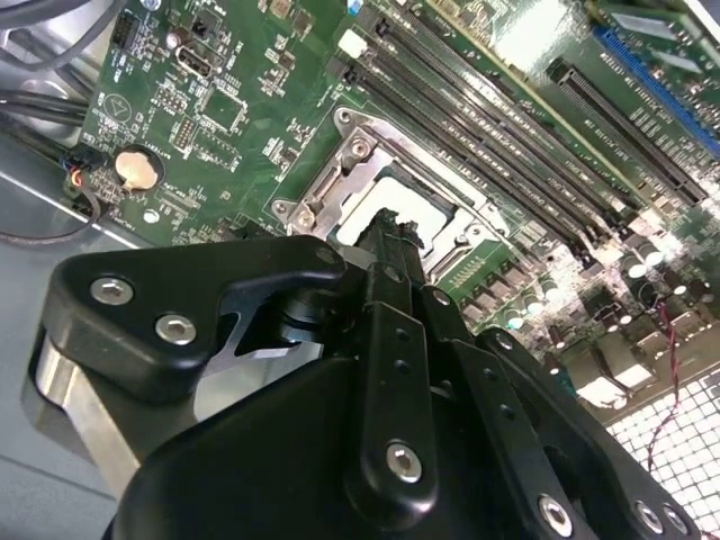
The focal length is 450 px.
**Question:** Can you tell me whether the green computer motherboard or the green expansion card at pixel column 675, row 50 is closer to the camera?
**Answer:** green expansion card

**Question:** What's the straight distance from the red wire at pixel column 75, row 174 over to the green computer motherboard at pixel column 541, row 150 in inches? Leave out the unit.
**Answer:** 8.1

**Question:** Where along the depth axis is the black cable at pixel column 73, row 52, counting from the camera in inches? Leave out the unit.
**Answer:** 5.6

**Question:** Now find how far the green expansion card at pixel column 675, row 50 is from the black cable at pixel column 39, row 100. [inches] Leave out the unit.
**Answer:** 10.0

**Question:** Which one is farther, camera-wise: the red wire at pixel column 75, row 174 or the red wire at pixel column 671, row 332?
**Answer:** red wire at pixel column 671, row 332

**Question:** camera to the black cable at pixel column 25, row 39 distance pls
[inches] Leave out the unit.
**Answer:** 7.8

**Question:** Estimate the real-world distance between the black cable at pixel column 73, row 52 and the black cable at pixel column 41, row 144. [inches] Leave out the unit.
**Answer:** 4.4

